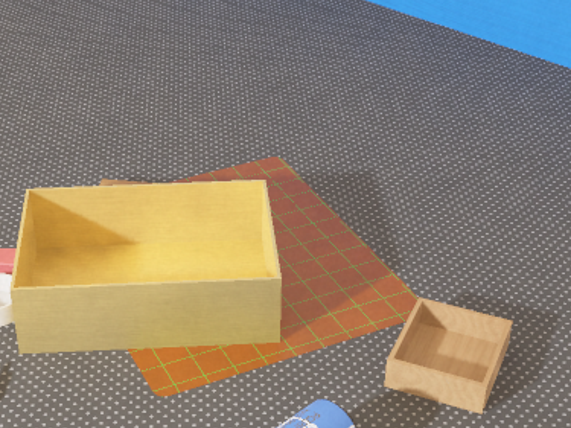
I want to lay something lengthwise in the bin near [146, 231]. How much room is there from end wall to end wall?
0.227 m.
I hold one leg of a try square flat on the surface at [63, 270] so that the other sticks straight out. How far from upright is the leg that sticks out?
0 degrees.
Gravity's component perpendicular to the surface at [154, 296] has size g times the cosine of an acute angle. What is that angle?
90 degrees.
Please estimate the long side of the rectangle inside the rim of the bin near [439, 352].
0.086 m.
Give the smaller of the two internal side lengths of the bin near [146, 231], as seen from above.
0.156 m.
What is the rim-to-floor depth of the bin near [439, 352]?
0.025 m.
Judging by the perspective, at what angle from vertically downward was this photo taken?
57 degrees.
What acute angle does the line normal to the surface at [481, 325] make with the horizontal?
1 degree.
